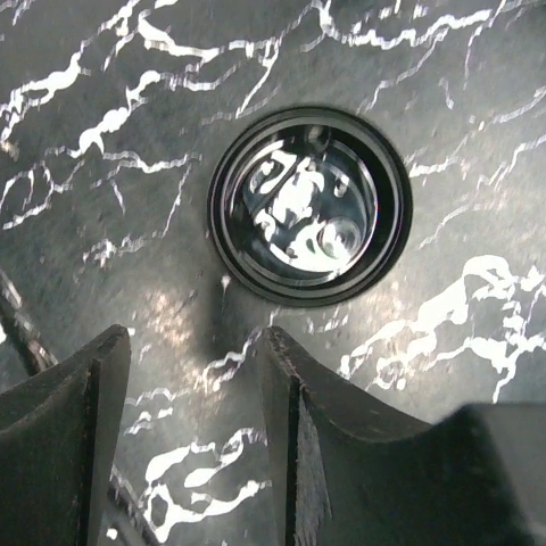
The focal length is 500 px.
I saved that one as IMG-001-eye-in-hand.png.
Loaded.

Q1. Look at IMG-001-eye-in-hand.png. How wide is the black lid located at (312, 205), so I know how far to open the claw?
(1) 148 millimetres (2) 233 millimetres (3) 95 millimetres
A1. 3

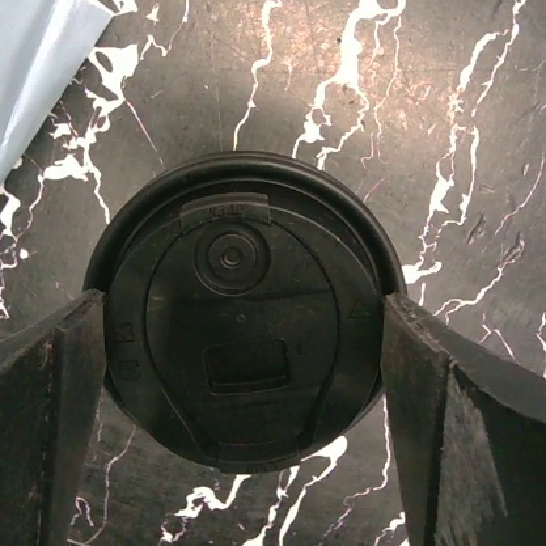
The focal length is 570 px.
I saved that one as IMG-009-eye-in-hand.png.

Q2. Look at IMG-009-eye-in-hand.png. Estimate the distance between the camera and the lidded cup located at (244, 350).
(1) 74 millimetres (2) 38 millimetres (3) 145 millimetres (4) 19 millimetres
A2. 3

